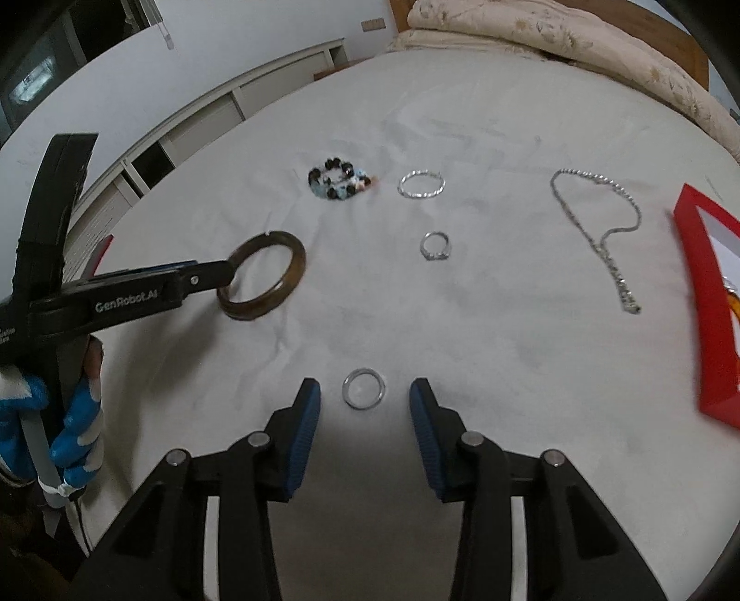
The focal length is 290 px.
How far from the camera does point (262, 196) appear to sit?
0.268m

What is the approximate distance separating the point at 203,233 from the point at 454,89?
460 mm

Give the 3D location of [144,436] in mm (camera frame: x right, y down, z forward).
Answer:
(-161, 91, 144)

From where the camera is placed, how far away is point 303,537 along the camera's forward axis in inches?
3.83

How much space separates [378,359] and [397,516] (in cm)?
7.7

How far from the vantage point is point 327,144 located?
307mm

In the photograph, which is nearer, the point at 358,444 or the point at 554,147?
the point at 358,444

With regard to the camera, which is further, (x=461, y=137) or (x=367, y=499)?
(x=461, y=137)

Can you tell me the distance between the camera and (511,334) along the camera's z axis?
0.128m

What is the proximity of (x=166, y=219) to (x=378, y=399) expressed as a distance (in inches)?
16.39

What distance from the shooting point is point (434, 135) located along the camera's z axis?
260 millimetres

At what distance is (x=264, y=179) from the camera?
11.54 inches

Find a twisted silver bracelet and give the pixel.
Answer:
(422,184)

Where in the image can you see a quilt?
(555, 33)

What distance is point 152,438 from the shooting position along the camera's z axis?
0.465 feet

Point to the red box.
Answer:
(698,296)

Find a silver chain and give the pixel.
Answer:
[601, 230]

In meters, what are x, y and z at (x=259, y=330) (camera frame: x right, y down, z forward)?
(-0.067, 0.012, 0.169)

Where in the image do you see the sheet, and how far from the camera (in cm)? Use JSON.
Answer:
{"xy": [486, 333], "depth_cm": 13.3}

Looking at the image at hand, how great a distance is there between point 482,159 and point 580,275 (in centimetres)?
14.5

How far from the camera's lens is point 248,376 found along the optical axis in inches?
6.01

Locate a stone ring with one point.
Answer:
[434, 247]

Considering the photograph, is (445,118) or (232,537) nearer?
(232,537)
